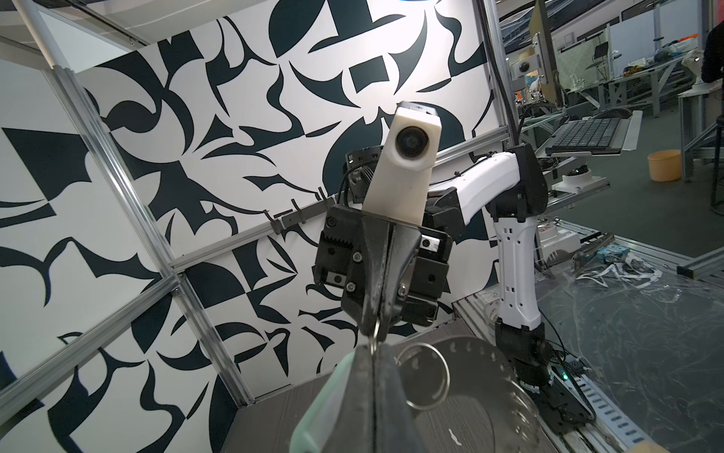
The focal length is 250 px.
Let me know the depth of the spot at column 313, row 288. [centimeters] 76.8 cm
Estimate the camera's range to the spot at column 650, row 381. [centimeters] 45.7 cm
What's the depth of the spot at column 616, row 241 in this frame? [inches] 31.8 in
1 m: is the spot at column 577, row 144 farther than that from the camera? no
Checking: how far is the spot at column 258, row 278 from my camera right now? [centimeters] 74.2 cm
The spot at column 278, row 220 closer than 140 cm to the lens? yes
